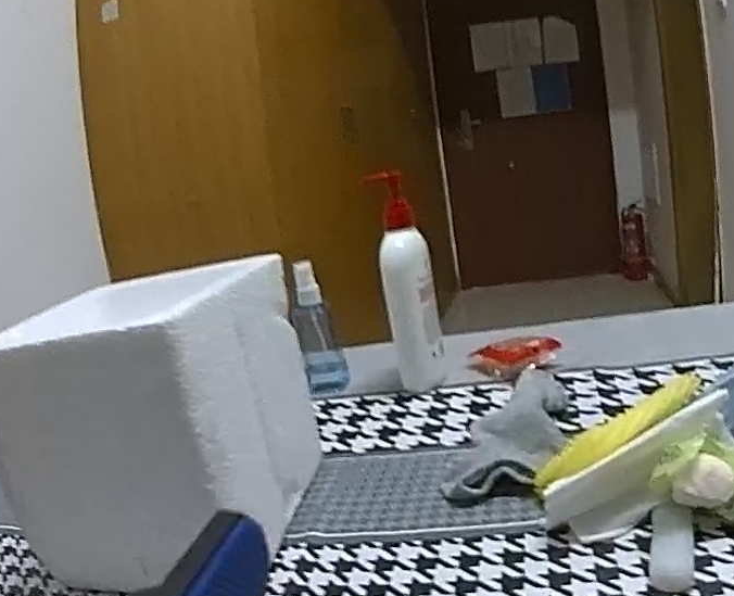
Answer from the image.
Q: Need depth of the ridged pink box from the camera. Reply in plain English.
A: I don't see the ridged pink box anywhere in the frame.
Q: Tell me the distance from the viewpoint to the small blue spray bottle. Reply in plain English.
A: It's about 26.1 inches away.
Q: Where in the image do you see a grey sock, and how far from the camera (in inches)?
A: 508,444, 17.5 inches
